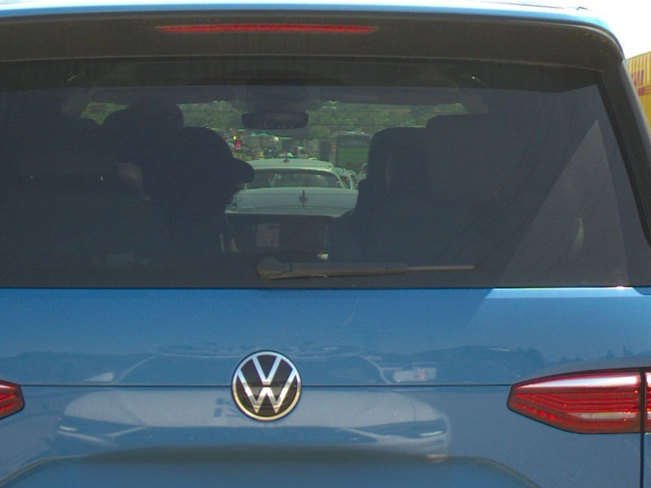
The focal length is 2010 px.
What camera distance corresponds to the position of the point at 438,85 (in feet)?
12.7

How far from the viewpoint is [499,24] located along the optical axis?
4.59 metres

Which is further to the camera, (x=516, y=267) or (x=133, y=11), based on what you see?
(x=133, y=11)

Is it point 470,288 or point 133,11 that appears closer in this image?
point 470,288

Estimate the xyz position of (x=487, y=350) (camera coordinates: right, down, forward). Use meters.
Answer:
(0.31, 0.20, 3.81)

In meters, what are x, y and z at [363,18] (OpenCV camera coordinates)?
(0.08, -0.48, 4.31)

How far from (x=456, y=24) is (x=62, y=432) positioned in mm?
1087

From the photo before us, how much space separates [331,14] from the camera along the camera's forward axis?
4369 mm

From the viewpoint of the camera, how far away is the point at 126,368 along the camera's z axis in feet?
12.4

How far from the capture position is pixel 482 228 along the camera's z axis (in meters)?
3.95

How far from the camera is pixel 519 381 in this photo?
380cm

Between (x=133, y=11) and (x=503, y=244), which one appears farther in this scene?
(x=133, y=11)

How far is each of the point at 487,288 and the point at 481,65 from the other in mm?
452

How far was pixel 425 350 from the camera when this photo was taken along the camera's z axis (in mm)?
3813

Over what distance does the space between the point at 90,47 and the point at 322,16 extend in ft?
1.82

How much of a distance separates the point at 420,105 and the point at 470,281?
0.36 meters

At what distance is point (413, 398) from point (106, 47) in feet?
2.88

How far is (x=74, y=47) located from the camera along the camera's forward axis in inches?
150

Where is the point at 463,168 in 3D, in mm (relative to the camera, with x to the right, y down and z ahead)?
(279, -151, 4033)

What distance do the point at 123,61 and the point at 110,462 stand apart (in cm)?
78

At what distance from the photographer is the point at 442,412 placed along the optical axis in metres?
3.79
